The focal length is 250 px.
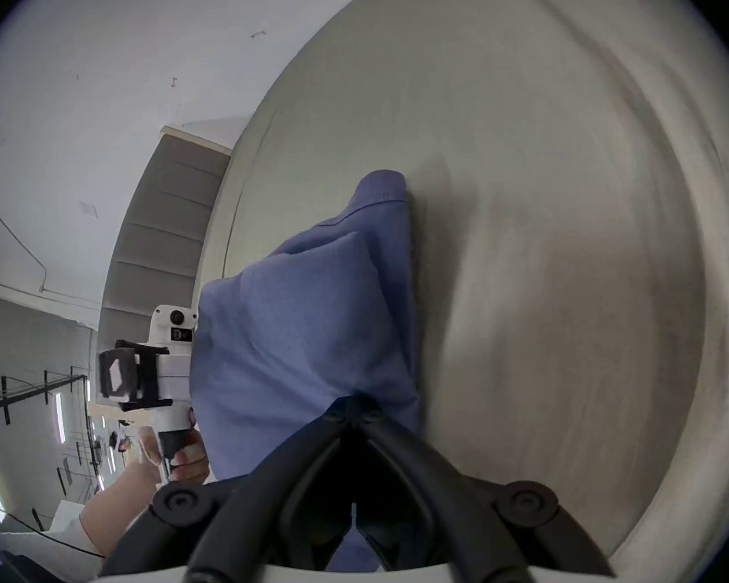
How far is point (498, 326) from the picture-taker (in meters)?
0.077

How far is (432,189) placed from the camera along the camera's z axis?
0.108 meters

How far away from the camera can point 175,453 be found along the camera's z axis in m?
0.171

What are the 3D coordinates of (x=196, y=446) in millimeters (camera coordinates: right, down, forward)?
(-178, 165, 192)

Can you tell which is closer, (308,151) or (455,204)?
(455,204)

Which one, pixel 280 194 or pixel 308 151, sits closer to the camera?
pixel 308 151

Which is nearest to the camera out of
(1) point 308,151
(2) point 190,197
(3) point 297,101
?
(1) point 308,151

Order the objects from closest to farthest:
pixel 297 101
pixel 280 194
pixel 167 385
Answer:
pixel 167 385 < pixel 280 194 < pixel 297 101

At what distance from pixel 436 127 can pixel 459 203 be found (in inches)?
2.09

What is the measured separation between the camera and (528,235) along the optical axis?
7.4 cm

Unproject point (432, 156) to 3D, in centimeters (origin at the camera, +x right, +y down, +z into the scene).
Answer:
(3.4, -6.7, 11.1)

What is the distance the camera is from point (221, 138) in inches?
35.76

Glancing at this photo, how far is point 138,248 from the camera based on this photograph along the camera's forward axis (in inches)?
25.18

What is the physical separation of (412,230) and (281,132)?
1.114ft

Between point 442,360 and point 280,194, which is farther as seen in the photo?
point 280,194

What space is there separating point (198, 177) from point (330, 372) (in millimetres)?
1134

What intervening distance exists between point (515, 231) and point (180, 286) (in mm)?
973

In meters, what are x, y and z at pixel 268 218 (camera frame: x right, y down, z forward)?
(-0.108, -0.082, 0.260)

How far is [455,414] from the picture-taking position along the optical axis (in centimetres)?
8.0

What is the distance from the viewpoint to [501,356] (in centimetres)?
7.4

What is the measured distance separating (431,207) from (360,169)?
6.8cm

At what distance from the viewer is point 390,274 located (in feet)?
0.361

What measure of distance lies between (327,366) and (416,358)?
0.127 ft
